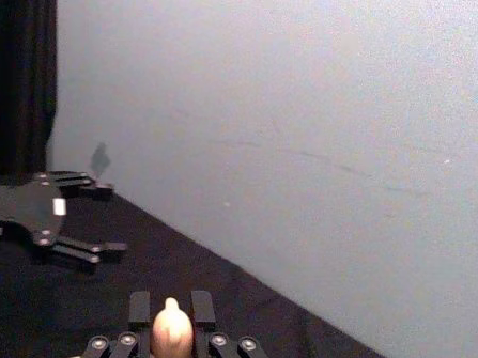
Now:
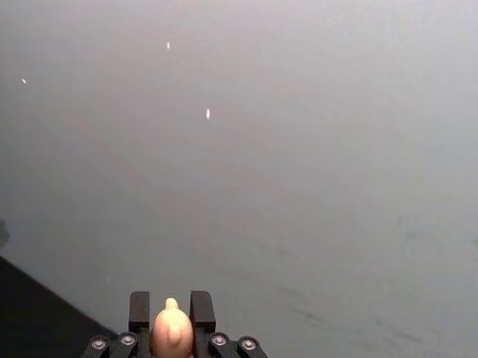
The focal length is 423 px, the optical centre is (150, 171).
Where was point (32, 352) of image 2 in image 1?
[146, 275]
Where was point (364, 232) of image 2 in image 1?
out of view
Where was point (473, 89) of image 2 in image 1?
out of view
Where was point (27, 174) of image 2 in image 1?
[131, 92]
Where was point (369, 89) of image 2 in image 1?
out of view
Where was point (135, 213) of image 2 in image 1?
[267, 126]
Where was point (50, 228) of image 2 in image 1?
[158, 149]
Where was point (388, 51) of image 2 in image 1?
out of view
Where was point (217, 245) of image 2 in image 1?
[385, 159]
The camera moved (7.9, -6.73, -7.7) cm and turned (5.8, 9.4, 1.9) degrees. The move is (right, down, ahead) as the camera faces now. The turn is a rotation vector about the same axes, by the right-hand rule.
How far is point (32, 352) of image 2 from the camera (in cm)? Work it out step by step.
Same point in image 1: (146, 275)
Lens distortion: small
Without the rotation = (146, 275) rotated by (-5.8, -9.4, -1.9) degrees = (79, 325)
Parallax in x = 79 − 32 = 47 px
Pixels from centre = 79 − 150 = -71 px
Depth = (focal length × move right − pixels from centre × move ahead) / parallax = (423 × 7.9 − (-71) × (-7.7)) / 47 = (3341.7 − 546.7) / 47 = 2795 / 47 = 59.5 cm
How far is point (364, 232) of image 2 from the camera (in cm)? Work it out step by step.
Same point in image 1: out of view, so can't triangulate
Estimated depth ≈ 41.2 cm
